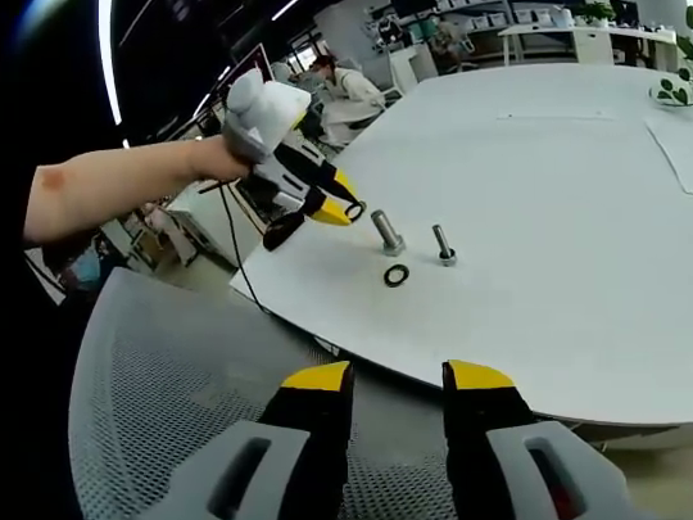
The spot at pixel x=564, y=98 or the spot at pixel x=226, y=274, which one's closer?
The spot at pixel x=564, y=98.
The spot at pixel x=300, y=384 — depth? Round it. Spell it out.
Nine centimetres.
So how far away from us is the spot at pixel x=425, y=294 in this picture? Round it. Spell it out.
Thirty-one centimetres.
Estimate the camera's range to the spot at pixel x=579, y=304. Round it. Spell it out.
Nineteen centimetres.
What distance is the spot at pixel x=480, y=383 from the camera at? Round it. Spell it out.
Eight centimetres.
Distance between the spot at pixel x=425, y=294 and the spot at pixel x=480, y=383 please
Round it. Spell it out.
Twenty-three centimetres.
